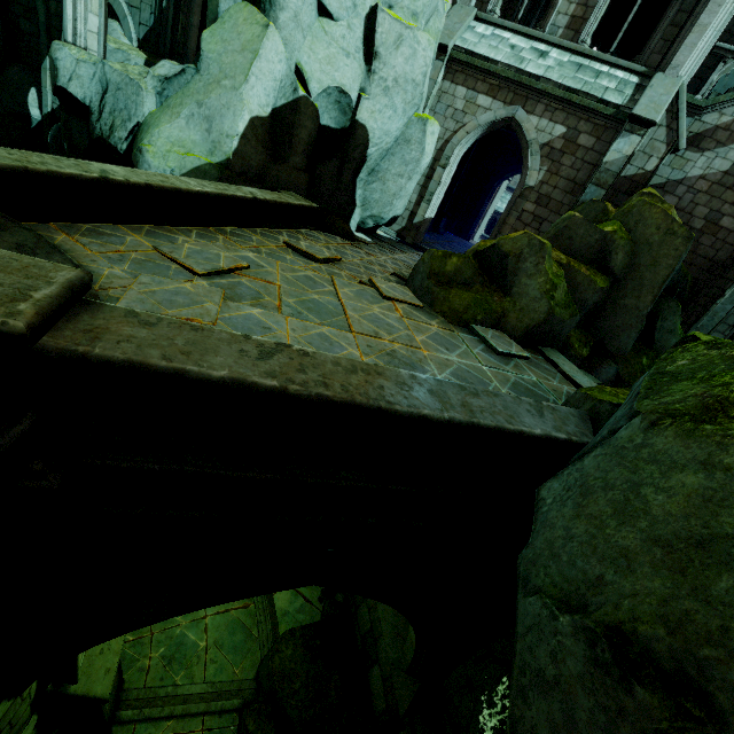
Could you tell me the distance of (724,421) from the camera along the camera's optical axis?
2.49 m

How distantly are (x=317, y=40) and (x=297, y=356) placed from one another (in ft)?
33.1

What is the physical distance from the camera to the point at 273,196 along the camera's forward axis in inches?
348

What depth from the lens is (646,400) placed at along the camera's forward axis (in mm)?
2930

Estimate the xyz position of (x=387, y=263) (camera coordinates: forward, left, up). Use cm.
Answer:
(1095, -60, 310)

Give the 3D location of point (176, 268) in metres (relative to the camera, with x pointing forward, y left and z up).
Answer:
(5.42, 2.82, 1.45)

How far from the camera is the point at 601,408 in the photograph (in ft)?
15.4

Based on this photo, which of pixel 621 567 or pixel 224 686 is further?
pixel 224 686

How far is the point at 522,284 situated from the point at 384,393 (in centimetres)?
665

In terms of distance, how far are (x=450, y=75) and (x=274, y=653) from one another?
17768 millimetres

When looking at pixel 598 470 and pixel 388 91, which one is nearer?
pixel 598 470

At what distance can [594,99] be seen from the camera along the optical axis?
440 inches

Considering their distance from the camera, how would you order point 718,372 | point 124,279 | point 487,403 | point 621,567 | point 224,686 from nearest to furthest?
point 621,567 < point 718,372 < point 487,403 < point 124,279 < point 224,686

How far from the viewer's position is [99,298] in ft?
13.0

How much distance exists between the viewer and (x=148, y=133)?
9094 millimetres

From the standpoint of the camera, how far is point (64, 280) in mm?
2621

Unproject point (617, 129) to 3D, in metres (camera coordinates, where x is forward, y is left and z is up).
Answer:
(11.35, -7.75, 7.36)

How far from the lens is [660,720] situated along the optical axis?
151 cm

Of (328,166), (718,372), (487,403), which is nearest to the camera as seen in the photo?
(718,372)

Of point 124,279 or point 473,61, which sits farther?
point 473,61

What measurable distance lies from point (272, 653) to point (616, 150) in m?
16.5

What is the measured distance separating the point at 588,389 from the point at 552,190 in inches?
386

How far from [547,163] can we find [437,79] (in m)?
4.76
